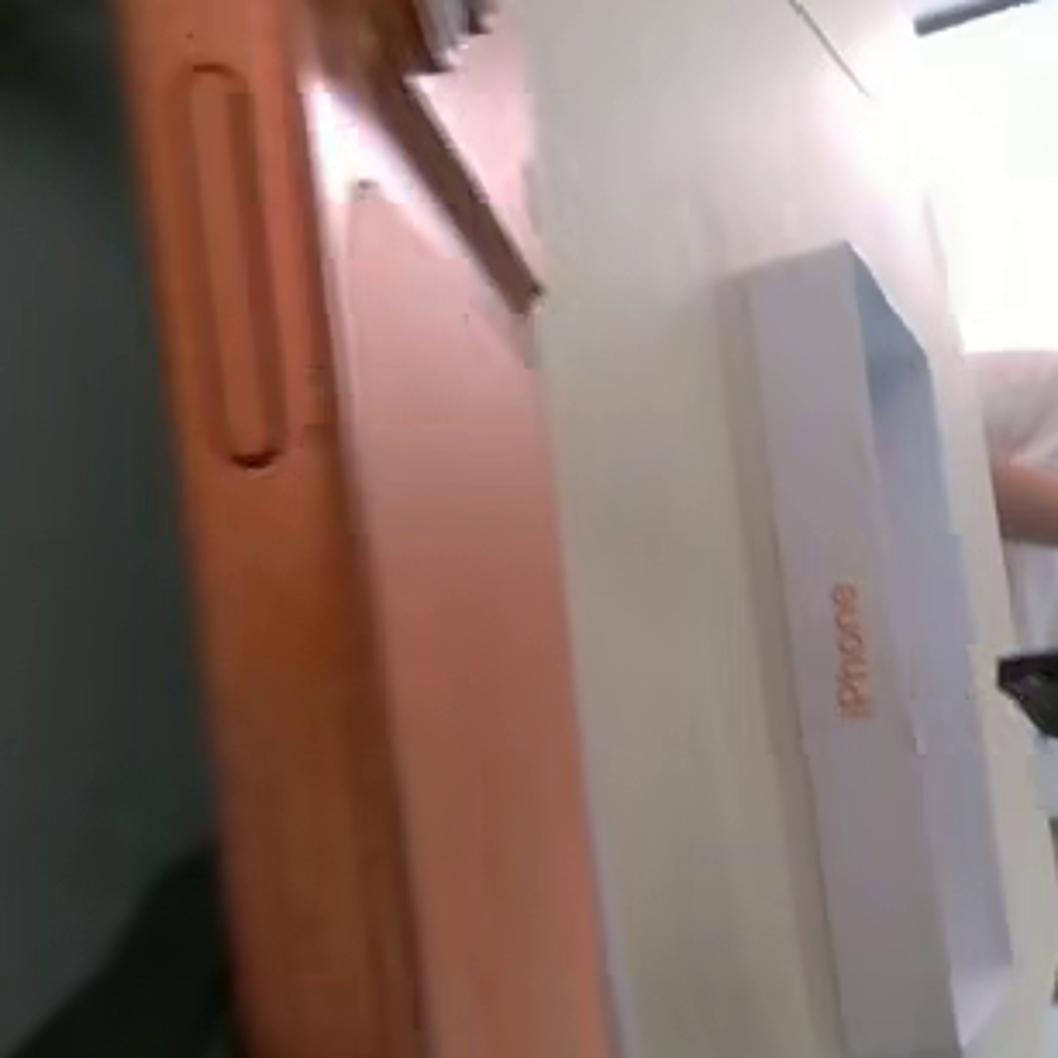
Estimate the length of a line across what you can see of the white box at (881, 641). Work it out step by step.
Physical span ≈ 19.7 cm
Edges: (833, 250), (934, 1057)
Span in pixels = √((934 − 833)² + (1057 − 250)²) = 813 px
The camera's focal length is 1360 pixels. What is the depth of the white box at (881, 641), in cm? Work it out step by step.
Depth = focal length × physical span ÷ span in pixels = 1360 × 19.7 ÷ 813 = 33.0 cm
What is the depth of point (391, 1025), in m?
0.064
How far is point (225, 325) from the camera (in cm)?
6.3
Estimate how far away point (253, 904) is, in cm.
6.3
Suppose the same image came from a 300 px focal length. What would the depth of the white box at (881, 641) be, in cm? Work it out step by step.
Depth = focal length × physical span ÷ span in pixels = 300 × 19.7 ÷ 813 = 7.3 cm
